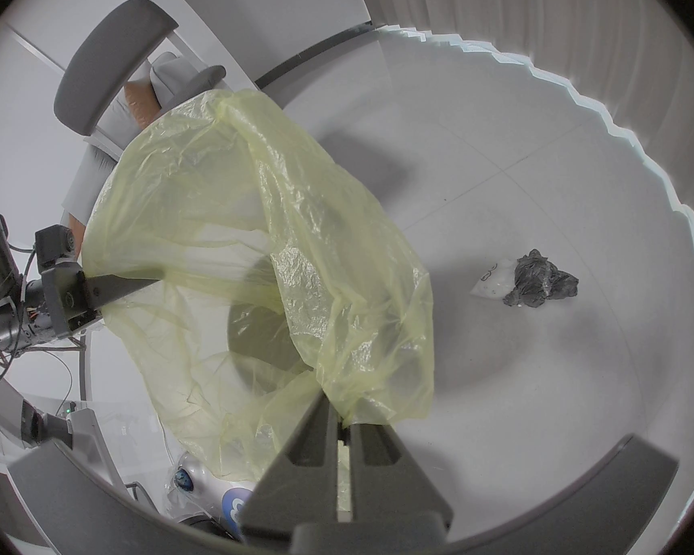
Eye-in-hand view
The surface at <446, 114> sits 55.5 centimetres from the camera.
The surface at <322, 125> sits 74.7 centimetres from the camera.
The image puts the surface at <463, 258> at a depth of 42.1 centimetres.
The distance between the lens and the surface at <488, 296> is 36.1 centimetres.
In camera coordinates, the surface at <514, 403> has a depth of 30.0 centimetres.
